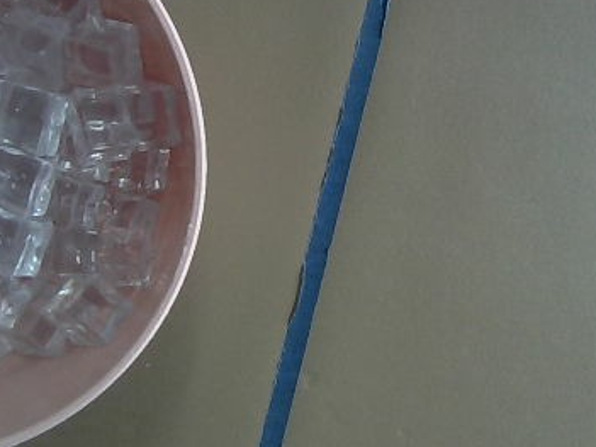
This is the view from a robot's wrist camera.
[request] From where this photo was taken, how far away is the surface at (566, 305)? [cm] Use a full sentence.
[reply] The range from the camera to the surface at (566, 305) is 35.3 centimeters.
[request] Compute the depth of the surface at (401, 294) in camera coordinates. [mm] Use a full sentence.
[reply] The camera sees the surface at (401, 294) at a depth of 354 millimeters.
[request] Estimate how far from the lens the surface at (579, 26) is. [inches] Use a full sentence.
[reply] The distance between the lens and the surface at (579, 26) is 13.5 inches.
